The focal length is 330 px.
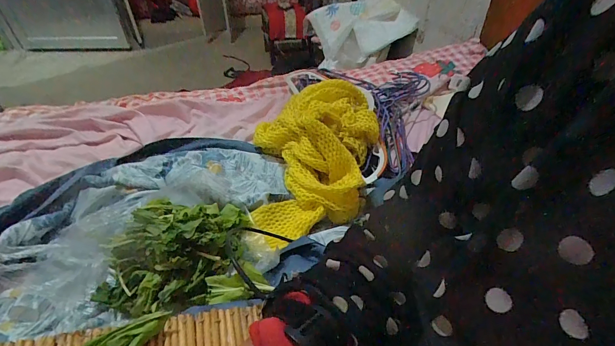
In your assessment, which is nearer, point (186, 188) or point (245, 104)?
point (186, 188)

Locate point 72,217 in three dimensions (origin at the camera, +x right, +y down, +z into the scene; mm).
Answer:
(-367, 70, 511)

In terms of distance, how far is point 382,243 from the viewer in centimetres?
26.8

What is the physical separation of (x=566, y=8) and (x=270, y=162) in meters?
0.489

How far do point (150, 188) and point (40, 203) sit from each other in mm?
159

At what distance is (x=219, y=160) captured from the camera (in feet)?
1.965

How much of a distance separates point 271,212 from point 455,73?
676mm

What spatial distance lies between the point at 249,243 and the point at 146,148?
0.349 m

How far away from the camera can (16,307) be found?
17.01 inches

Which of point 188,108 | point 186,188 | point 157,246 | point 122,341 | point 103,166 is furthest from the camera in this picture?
point 188,108

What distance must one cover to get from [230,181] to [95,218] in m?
0.198

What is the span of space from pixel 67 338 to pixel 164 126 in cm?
54.9

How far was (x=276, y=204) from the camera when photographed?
0.515 m

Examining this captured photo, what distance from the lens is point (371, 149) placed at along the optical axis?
0.598 metres

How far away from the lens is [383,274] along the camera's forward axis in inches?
10.33

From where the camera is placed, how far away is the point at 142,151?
0.658 metres

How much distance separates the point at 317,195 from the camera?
0.497 metres

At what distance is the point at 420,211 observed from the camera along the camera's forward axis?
244mm

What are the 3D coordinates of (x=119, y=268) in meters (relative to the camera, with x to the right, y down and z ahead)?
(-0.244, 0.124, 0.425)

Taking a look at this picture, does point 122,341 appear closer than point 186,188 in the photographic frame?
Yes

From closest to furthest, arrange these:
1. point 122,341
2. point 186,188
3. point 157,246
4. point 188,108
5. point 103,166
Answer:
point 122,341 < point 157,246 < point 186,188 < point 103,166 < point 188,108

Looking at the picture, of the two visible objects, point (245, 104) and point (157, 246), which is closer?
point (157, 246)

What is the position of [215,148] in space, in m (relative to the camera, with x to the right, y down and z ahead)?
(-0.181, -0.049, 0.644)
